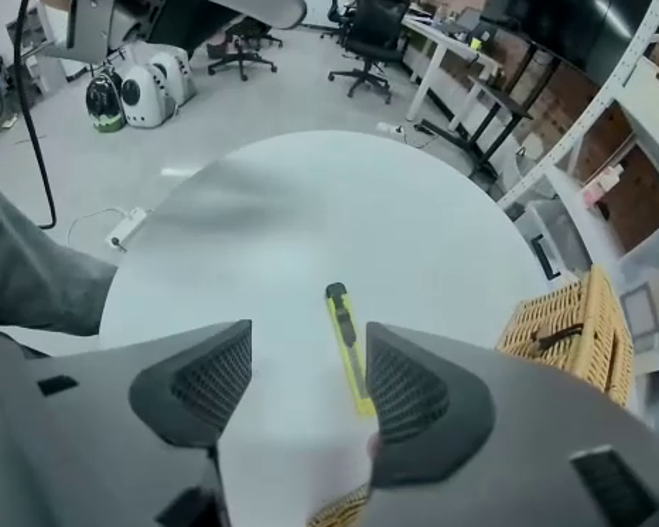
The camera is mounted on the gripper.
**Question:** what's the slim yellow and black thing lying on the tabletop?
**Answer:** a utility knife

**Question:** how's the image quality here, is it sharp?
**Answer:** it's a bit soft and low in detail, though the main things are still easy to make out.

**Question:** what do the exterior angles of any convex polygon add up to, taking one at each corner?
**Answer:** they always add up to 360 degrees.

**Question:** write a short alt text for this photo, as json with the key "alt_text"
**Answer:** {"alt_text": "gripper jaws over a round white table in an office-like room"}

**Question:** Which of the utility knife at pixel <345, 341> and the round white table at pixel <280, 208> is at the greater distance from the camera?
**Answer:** My answer is the round white table.

